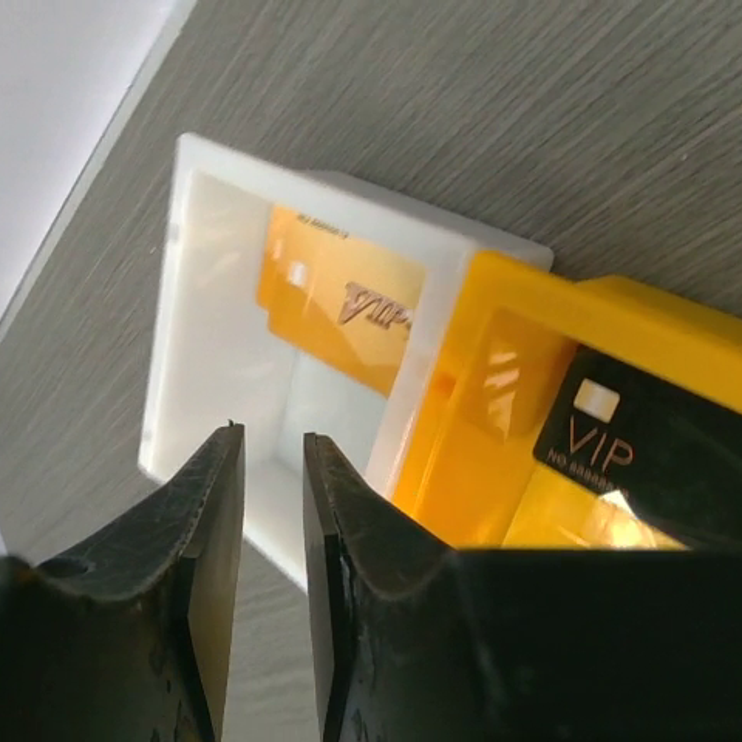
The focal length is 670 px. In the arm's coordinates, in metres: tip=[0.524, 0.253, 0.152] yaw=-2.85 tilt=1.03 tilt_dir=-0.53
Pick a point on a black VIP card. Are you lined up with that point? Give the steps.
Black VIP card: at (673, 449)
Going straight down, the gripper lands at: (403, 413)
Gap right in the image ≈ 0.052 m
Gap up in the image ≈ -0.008 m
Image right, in the arm's axes = (cos(yaw), sin(yaw)) = (cos(-2.85), sin(-2.85)) = (-0.958, -0.287)
Image up, in the arm's axes = (-sin(yaw), cos(yaw)) = (0.287, -0.958)
Move = gap right * image right + gap up * image up = 0.052 * (-0.958, -0.287) + (-0.008) * (0.287, -0.958) = (-0.052, -0.007) m
New position = tip + move = (0.524, 0.253) + (-0.052, -0.007) = (0.472, 0.246) m
Length of the move = sqrt((-0.052)^2 + (-0.007)^2) = 0.052 m
Lined up (within 0.02 m)? 0.052 >= 0.02, so no
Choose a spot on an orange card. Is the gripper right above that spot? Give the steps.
Orange card: at (340, 299)
Going straight down, the gripper lands at: (403, 413)
Gap right in the image ≈ -0.058 m
Gap up in the image ≈ 0.025 m
Image right, in the arm's axes = (cos(yaw), sin(yaw)) = (cos(-2.85), sin(-2.85)) = (-0.958, -0.287)
Image up, in the arm's axes = (-sin(yaw), cos(yaw)) = (0.287, -0.958)
Move = gap right * image right + gap up * image up = -0.058 * (-0.958, -0.287) + 0.025 * (0.287, -0.958) = (0.063, -0.007) m
New position = tip + move = (0.524, 0.253) + (0.063, -0.007) = (0.587, 0.246) m
Length of the move = sqrt(0.063^2 + (-0.007)^2) = 0.063 m
Lined up (within 0.02 m)? 0.063 >= 0.02, so no
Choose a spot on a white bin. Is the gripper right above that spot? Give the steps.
White bin: at (218, 309)
Going straight down, the gripper lands at: (403, 413)
Gap right in the image ≈ -0.108 m
Gap up in the image ≈ 0.018 m
Image right, in the arm's axes = (cos(yaw), sin(yaw)) = (cos(-2.85), sin(-2.85)) = (-0.958, -0.287)
Image up, in the arm's axes = (-sin(yaw), cos(yaw)) = (0.287, -0.958)
Move = gap right * image right + gap up * image up = -0.108 * (-0.958, -0.287) + 0.018 * (0.287, -0.958) = (0.109, 0.014) m
New position = tip + move = (0.524, 0.253) + (0.109, 0.014) = (0.633, 0.267) m
Length of the move = sqrt(0.109^2 + 0.014^2) = 0.110 m
Lined up (within 0.02 m)? 0.110 >= 0.02, so no
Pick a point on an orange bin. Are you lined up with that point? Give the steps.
Orange bin: at (704, 333)
Going straight down, the gripper lands at: (403, 413)
Gap right in the image ≈ 0.068 m
Gap up in the image ≈ 0.029 m
Image right, in the arm's axes = (cos(yaw), sin(yaw)) = (cos(-2.85), sin(-2.85)) = (-0.958, -0.287)
Image up, in the arm's axes = (-sin(yaw), cos(yaw)) = (0.287, -0.958)
Move = gap right * image right + gap up * image up = 0.068 * (-0.958, -0.287) + 0.029 * (0.287, -0.958) = (-0.057, -0.047) m
New position = tip + move = (0.524, 0.253) + (-0.057, -0.047) = (0.467, 0.206) m
Length of the move = sqrt((-0.057)^2 + (-0.047)^2) = 0.074 m
Lined up (within 0.02 m)? 0.074 >= 0.02, so no
